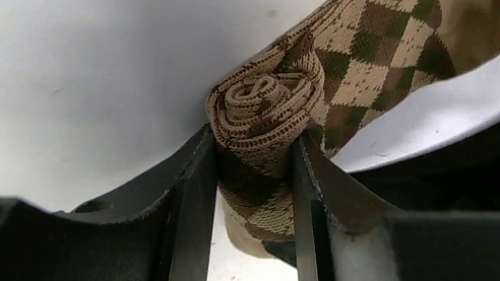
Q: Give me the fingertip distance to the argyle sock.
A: Roughly 9.9 cm
